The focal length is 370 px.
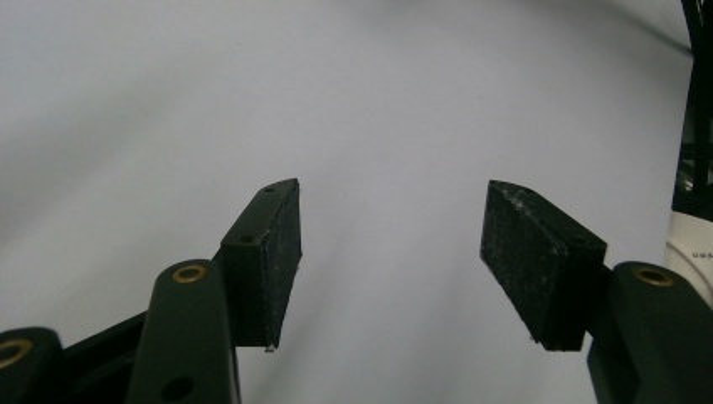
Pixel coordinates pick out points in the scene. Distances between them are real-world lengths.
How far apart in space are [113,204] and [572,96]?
27.9cm

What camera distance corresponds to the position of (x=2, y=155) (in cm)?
14.9

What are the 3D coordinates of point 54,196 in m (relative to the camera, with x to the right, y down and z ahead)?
(-0.123, -0.002, 0.148)

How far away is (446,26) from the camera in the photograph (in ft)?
0.815

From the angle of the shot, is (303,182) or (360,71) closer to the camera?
(303,182)

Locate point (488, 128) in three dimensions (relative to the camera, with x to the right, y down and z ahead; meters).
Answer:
(0.080, -0.044, 0.221)

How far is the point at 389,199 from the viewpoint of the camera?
0.610ft

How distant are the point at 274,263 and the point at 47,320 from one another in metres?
0.110

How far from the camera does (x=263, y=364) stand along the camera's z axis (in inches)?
5.61

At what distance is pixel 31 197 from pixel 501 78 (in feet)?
0.851

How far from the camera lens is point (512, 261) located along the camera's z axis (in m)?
0.092

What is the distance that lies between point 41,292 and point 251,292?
11.4 centimetres

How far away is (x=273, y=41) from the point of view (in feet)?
0.680

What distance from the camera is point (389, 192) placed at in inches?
7.37

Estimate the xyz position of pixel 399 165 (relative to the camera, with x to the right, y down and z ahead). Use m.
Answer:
(0.023, -0.019, 0.195)

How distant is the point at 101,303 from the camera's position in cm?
13.7

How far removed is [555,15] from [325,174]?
0.237m

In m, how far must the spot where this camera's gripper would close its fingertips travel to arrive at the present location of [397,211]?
0.074

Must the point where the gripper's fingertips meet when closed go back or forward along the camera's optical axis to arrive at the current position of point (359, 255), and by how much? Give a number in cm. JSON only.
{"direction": "forward", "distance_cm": 5.9}

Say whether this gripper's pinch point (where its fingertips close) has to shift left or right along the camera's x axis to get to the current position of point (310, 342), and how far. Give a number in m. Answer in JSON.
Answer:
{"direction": "left", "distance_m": 0.029}

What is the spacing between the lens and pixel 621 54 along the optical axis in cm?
28.2

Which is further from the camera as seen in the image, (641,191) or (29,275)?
(641,191)

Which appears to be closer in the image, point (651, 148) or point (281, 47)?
point (281, 47)

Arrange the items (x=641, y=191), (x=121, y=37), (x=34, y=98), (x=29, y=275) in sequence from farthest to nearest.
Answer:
(x=641, y=191), (x=121, y=37), (x=34, y=98), (x=29, y=275)

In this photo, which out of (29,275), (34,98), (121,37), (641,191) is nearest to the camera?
(29,275)

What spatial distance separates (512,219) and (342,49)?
164 millimetres

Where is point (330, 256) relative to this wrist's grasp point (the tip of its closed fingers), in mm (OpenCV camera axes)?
(-22, 23, 55)
